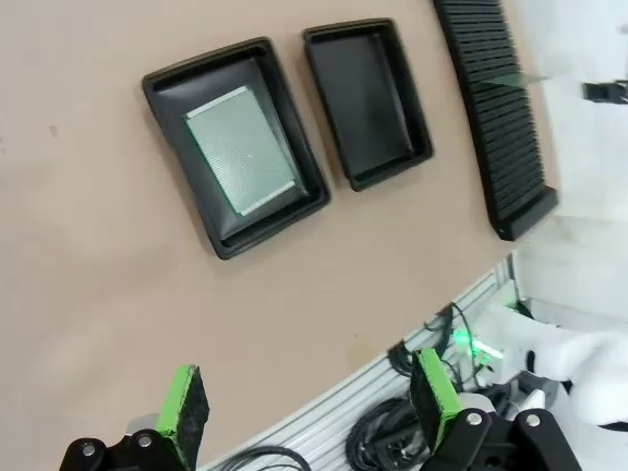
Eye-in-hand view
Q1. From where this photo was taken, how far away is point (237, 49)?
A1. 35.5 centimeters

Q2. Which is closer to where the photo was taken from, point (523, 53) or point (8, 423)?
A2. Point (8, 423)

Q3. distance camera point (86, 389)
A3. 33.8 centimeters

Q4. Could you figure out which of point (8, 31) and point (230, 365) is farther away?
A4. Point (230, 365)

